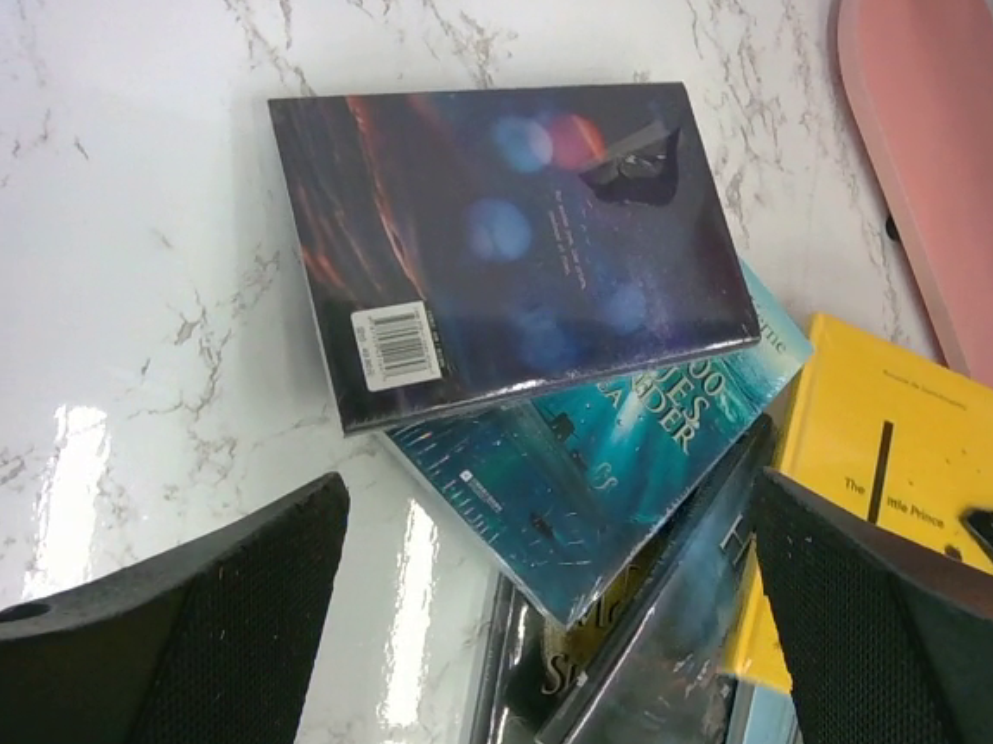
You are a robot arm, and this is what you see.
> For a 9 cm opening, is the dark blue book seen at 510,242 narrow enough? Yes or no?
no
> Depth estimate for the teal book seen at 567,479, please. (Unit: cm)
32.9 cm
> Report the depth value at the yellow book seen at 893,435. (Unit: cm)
39.0 cm
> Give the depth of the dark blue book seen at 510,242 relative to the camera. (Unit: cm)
31.5 cm
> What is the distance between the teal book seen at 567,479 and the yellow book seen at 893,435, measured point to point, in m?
0.201 m
